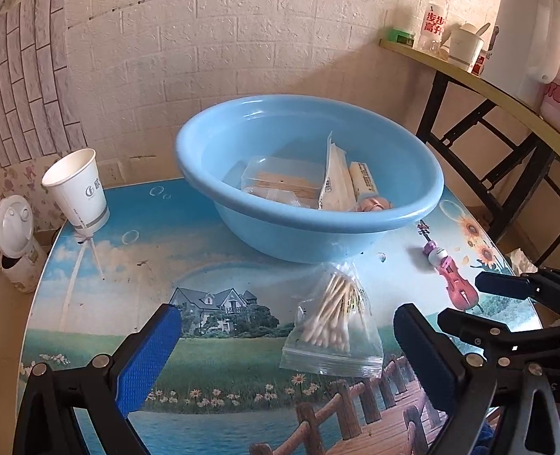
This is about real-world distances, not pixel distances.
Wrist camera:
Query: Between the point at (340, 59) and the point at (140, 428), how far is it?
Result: approx. 80.2 cm
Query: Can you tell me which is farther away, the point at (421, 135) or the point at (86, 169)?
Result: the point at (421, 135)
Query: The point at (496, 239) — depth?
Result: approx. 42.6 cm
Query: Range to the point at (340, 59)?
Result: approx. 57.9 cm
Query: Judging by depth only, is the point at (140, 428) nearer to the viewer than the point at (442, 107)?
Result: yes
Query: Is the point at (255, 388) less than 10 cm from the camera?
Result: no
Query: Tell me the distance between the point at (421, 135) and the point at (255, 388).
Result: approx. 77.8 cm
